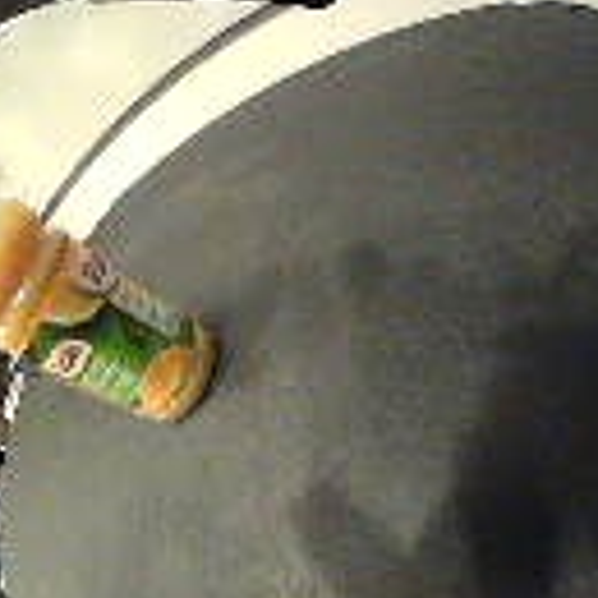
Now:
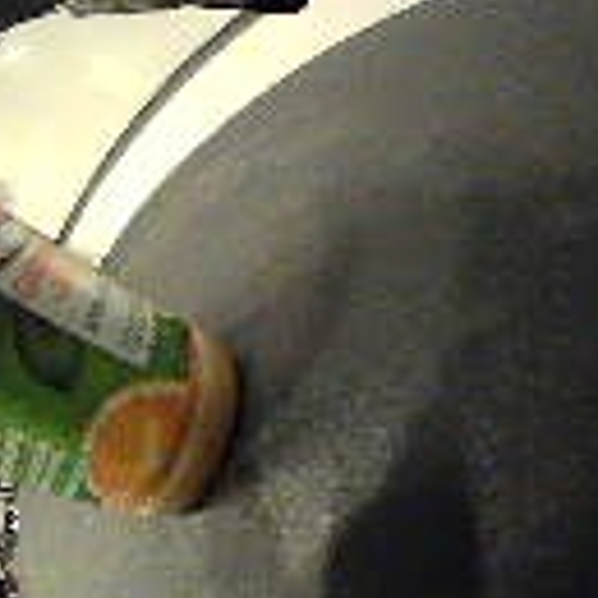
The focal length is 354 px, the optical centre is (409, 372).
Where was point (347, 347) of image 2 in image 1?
[273, 334]
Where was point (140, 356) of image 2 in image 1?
[172, 334]
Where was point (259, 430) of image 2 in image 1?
[228, 374]
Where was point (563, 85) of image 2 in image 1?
[416, 175]
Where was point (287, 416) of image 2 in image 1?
[242, 366]
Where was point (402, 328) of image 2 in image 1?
[297, 326]
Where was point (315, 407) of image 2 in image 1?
[256, 362]
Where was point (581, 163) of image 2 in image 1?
[395, 241]
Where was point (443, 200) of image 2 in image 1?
[328, 258]
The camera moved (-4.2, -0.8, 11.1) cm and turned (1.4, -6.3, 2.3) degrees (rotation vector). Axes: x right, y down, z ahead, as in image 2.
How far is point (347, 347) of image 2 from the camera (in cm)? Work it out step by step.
Same point in image 1: (273, 334)
Lens distortion: too large to triangulate
Depth by eye: about 10.3 cm
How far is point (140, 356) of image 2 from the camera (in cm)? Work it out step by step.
Same point in image 1: (172, 334)
Lens distortion: too large to triangulate
Depth by eye: about 8.1 cm
